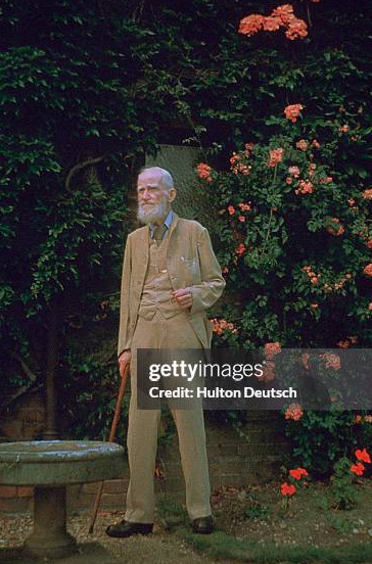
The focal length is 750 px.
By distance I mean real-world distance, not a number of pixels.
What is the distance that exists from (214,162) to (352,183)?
116 cm

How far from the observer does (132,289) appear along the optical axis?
15.5 feet

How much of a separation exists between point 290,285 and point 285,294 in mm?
96

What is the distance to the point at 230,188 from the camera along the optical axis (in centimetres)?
597

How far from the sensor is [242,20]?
241 inches

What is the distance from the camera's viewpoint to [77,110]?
5.61 metres

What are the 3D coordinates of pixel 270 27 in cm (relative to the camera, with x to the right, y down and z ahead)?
(69, -209, 613)

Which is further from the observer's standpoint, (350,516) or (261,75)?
(261,75)

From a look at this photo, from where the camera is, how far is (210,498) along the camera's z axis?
16.8 feet

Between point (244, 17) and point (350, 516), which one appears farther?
point (244, 17)

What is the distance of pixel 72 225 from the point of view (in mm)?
5447

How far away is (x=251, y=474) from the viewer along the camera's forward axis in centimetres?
590

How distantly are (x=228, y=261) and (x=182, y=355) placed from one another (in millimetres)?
1468

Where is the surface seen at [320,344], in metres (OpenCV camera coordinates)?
(1.09, 0.51, 6.07)

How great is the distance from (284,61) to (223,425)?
303 cm

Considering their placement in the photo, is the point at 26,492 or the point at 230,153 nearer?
the point at 26,492

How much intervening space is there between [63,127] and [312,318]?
2468mm

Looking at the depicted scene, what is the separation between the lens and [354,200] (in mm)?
5973

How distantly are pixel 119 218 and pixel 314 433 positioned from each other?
223cm

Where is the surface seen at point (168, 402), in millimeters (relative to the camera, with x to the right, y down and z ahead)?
(-112, 753, 4707)

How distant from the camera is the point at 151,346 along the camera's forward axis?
460cm
